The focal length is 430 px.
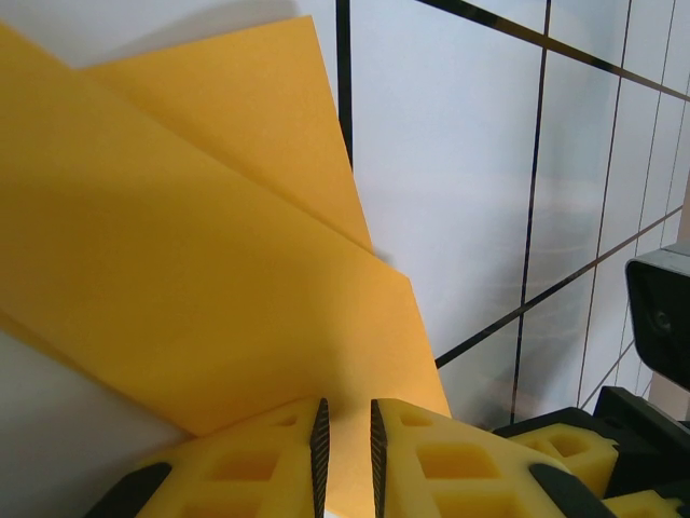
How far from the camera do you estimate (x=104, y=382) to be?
0.062 meters

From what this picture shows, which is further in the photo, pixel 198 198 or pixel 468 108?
pixel 468 108

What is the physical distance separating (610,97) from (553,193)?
0.078 metres

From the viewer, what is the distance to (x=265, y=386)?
0.080 meters

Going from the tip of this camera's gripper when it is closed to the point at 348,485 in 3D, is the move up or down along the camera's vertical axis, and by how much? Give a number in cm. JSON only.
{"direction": "down", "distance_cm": 2.0}

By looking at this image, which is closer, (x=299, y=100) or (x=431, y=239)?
(x=299, y=100)

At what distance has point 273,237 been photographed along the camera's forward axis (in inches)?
2.94

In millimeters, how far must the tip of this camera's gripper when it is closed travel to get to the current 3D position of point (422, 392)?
31

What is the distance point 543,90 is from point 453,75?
0.062 meters

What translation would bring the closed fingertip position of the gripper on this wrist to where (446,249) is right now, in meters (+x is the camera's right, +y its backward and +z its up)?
(0.029, -0.031, 0.038)

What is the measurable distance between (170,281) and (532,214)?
14.3 centimetres

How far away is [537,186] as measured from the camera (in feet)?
0.539

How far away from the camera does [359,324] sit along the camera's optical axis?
0.310 ft

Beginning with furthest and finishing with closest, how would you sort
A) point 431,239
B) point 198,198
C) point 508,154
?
point 508,154 > point 431,239 > point 198,198

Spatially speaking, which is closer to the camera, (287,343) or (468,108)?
(287,343)

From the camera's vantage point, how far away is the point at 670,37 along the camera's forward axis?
0.906 ft

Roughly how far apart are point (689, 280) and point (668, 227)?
347 millimetres

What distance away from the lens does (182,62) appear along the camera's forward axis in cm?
6.2

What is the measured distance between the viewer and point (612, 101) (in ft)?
0.706

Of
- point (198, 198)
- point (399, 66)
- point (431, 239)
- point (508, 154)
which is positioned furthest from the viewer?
point (508, 154)

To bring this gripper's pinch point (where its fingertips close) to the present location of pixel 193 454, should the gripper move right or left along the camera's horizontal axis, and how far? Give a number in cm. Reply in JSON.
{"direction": "left", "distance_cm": 2.5}

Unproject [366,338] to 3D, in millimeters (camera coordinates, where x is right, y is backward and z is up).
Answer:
(5, -97, -17)

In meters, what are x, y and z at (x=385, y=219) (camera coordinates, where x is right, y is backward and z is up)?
(0.010, -0.103, 0.010)

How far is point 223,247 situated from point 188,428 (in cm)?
3.1

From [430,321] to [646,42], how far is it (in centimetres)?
23.2

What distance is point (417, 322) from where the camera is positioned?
10.9 centimetres

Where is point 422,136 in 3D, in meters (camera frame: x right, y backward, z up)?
(0.020, -0.108, 0.032)
